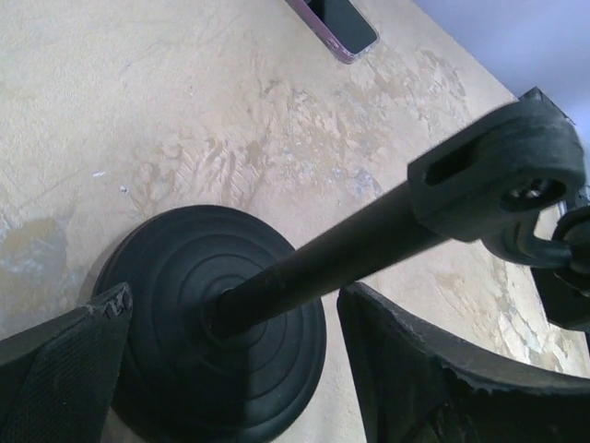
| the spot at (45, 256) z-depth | 6.0 inches |
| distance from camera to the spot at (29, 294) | 5.7 inches |
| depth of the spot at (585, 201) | 20.3 inches |
